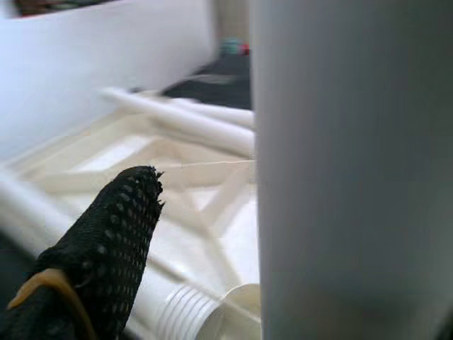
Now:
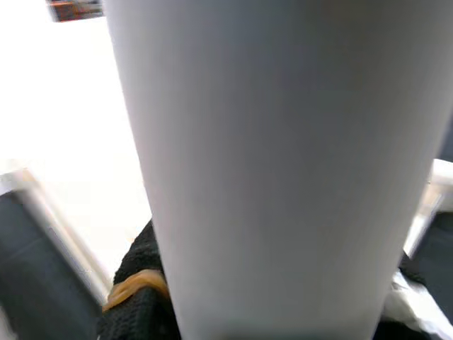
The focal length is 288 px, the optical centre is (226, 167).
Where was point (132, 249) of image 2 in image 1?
on the gripper
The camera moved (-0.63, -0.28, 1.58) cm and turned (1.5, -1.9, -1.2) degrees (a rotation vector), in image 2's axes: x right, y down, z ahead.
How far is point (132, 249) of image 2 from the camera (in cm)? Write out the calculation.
Match in image 1: it moves with the camera, so can't triangulate
Depth by eye ≈ 7.1 cm
